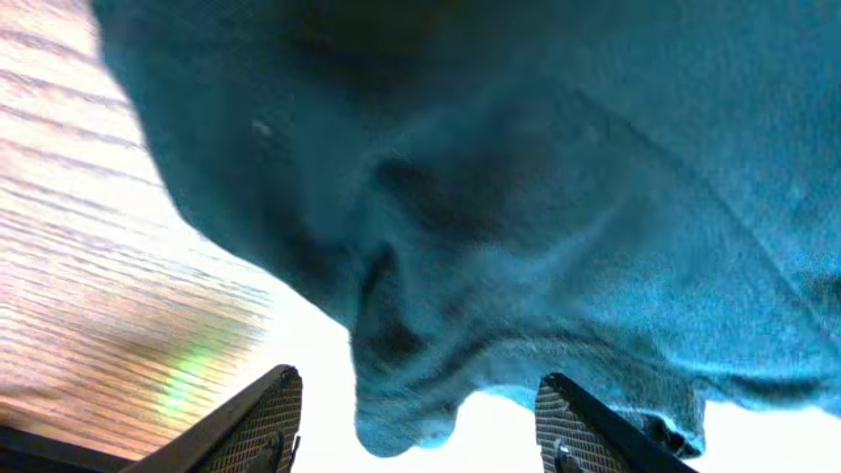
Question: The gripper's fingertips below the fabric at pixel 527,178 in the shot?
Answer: Yes.

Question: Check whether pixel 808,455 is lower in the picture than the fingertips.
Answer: Yes.

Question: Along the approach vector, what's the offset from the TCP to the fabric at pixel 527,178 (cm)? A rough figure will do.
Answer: Only counting the approach direction, the fabric at pixel 527,178 is forward of the fingertip plane by 1 cm.

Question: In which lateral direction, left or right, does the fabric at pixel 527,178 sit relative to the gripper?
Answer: Aligning the TCP with the fabric at pixel 527,178 requires a shift to the right.

